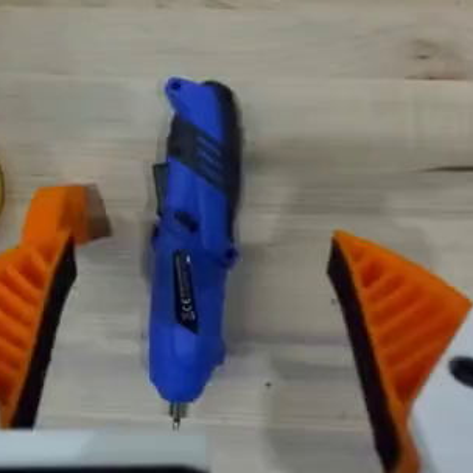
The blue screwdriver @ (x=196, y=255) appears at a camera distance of 35cm.
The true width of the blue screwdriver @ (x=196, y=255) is 5cm.
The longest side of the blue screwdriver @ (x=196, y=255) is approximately 20cm.
